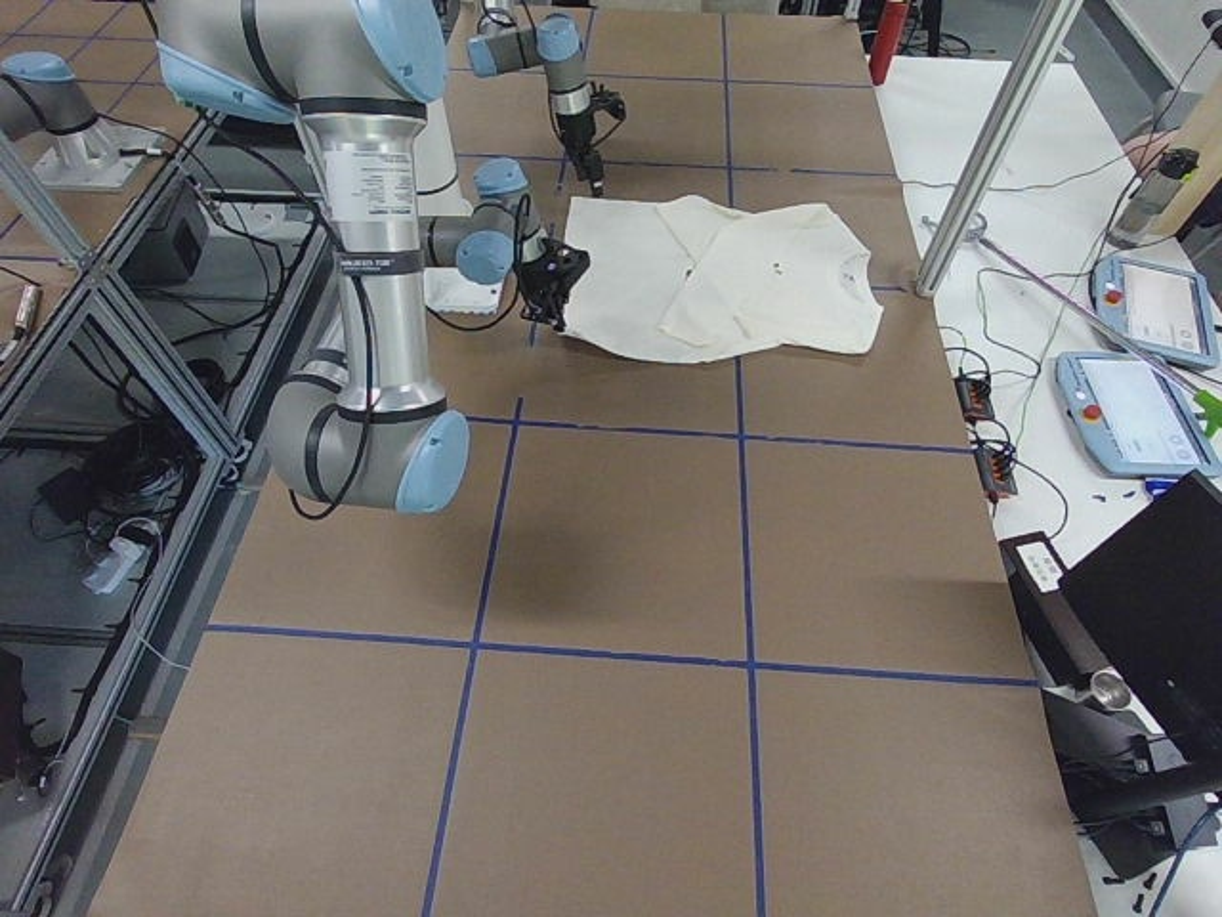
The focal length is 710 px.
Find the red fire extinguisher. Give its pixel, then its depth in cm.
(883, 56), 206.1 cm
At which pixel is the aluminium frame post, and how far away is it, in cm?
(1047, 35), 102.5 cm
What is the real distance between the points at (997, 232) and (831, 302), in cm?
63.1
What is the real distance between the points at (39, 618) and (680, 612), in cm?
174.0
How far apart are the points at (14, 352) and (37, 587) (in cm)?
81.3
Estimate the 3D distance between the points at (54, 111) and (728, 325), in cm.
158.6
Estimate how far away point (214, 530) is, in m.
2.08
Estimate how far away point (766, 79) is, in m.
1.94
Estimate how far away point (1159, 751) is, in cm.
97.9
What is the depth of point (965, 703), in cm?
97.5
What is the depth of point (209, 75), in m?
0.63
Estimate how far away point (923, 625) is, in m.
1.04
